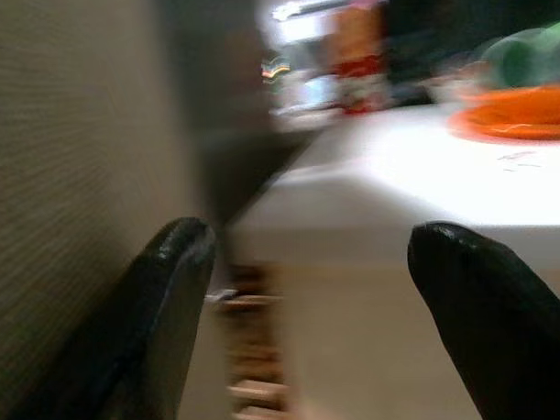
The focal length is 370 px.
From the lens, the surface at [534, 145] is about 42.5 cm away.
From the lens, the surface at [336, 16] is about 84.5 cm away.
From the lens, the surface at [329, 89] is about 90.1 cm away.
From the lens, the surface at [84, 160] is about 9.2 cm away.
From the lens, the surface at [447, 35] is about 95.1 cm away.
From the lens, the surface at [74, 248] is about 8.5 cm away.
